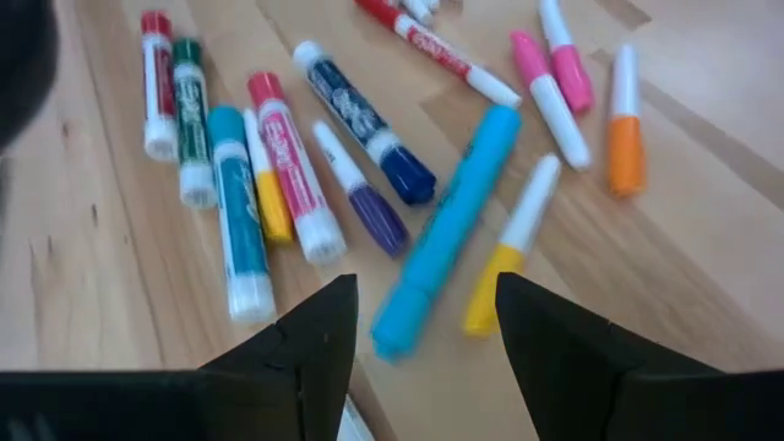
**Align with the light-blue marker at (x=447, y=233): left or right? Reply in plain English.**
Right!

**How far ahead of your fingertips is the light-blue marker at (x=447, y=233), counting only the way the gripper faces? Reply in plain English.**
Close to 5.3 centimeters.

